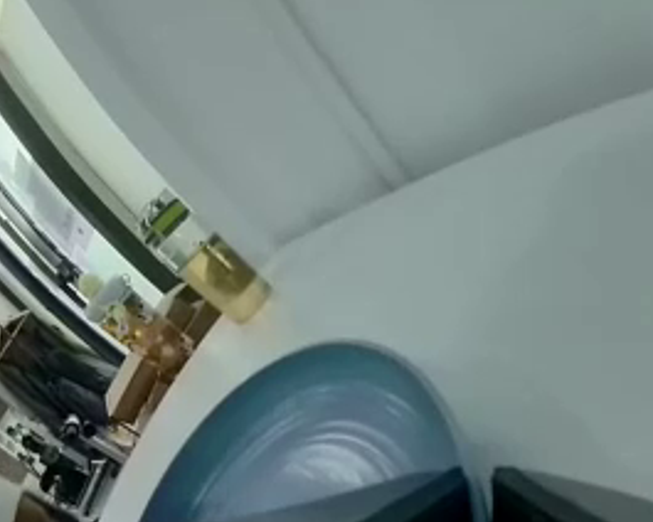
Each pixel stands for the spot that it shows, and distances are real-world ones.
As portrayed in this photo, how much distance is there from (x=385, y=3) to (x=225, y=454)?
435 mm

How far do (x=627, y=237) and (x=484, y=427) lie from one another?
0.420ft

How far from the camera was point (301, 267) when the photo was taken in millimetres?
501

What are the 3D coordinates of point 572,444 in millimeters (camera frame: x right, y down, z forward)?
(88, 72, 110)

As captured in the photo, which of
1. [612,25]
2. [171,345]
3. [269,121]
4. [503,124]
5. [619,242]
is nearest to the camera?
[619,242]

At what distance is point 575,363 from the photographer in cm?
13.2

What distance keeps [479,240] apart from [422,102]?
0.246 m

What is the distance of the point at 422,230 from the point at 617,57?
277 millimetres

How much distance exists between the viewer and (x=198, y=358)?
0.570 metres

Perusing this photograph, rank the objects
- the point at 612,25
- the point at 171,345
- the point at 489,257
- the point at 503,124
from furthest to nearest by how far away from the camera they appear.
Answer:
the point at 171,345, the point at 503,124, the point at 612,25, the point at 489,257

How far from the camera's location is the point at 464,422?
15.9 centimetres

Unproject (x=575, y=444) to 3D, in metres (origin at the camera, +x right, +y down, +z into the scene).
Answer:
(0.089, 0.072, 0.109)

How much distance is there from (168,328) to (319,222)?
30.1 cm

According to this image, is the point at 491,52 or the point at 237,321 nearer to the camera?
the point at 491,52

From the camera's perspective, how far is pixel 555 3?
0.282 m

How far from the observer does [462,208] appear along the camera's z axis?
0.307m

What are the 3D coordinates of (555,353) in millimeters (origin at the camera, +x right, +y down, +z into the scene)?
(101, 43, 143)

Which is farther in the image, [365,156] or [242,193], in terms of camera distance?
[242,193]

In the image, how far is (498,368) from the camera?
0.164 metres

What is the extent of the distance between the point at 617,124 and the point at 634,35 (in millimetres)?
141

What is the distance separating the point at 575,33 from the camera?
28.8 cm

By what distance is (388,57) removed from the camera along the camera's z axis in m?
0.412

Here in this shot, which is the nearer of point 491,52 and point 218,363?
point 491,52
